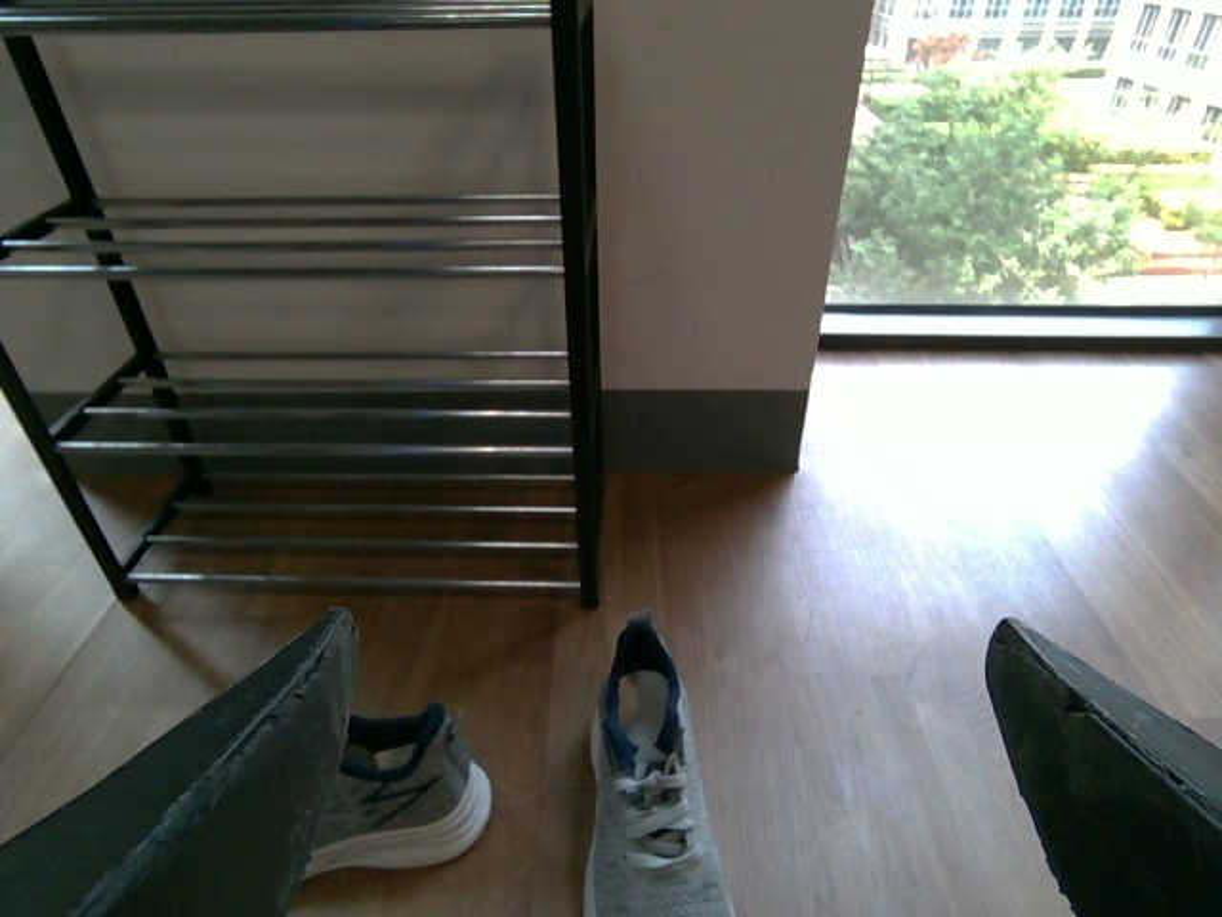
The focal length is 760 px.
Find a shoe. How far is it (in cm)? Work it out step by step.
Location: (409, 801)
Edge pixels: (386, 719), (401, 868)
Size in pixels = √((401 - 386)² + (868 - 719)²) = 150 px
Real size ≈ 11.4 cm
Distance from the camera = focal length × real size / size in pixels = 760 × 11.4 / 150 = 57.8 cm
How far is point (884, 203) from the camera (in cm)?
123.0
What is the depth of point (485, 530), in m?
0.893
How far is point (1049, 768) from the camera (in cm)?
8.6
